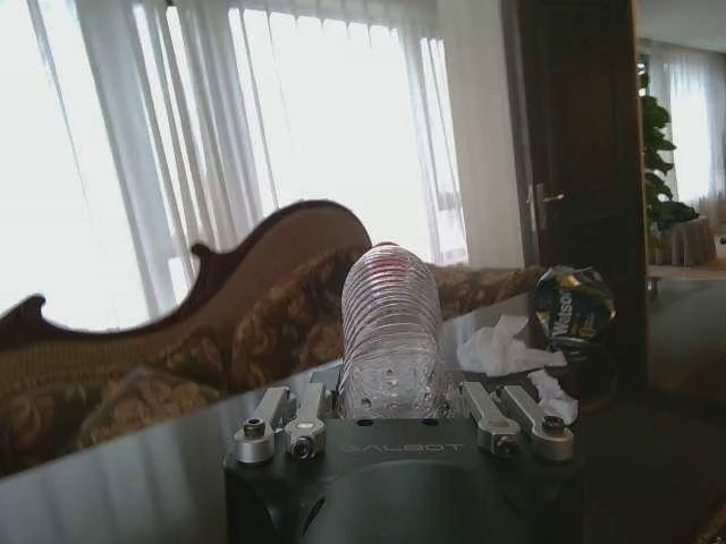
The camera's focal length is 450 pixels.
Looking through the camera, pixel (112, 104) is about 2022 mm away.
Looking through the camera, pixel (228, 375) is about 1536 mm away.
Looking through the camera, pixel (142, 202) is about 2110 mm away.
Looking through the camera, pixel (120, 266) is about 2063 mm away.
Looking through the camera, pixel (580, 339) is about 557 mm away.
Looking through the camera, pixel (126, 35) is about 2043 mm away.
